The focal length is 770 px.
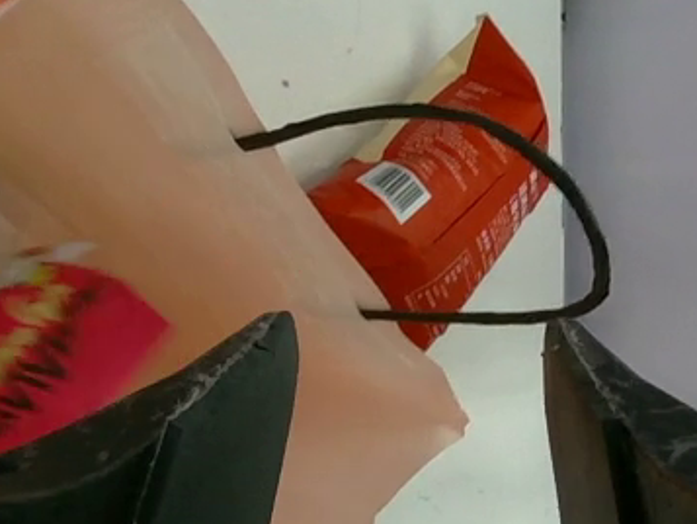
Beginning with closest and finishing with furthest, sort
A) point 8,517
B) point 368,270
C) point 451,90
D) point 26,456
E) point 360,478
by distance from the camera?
point 8,517 < point 26,456 < point 360,478 < point 368,270 < point 451,90

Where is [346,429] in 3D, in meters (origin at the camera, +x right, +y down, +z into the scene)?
(0.000, 0.062, 0.287)

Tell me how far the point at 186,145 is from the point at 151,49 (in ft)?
0.119

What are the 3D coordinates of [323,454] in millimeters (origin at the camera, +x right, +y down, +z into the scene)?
(-9, 70, 282)

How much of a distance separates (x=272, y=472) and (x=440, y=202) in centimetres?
43.4

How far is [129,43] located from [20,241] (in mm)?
249

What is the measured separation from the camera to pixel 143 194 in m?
0.312

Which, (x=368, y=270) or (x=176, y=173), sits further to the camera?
(x=368, y=270)

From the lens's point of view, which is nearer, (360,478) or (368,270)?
(360,478)

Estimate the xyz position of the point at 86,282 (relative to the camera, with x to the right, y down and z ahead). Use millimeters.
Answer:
(-137, 11, 425)

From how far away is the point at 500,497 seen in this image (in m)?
0.756

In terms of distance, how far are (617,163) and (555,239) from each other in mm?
117

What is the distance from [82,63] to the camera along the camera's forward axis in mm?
251

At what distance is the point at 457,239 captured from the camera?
0.572 m

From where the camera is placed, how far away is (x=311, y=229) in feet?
0.843

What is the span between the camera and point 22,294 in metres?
0.413

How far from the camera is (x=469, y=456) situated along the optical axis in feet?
2.366

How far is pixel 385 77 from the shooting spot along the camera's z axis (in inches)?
25.42

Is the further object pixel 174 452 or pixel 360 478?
pixel 360 478

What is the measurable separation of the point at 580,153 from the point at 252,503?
0.823 m

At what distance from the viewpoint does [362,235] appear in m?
0.534

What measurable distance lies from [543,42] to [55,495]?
2.710 ft

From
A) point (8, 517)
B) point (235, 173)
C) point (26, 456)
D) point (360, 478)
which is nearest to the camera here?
point (8, 517)
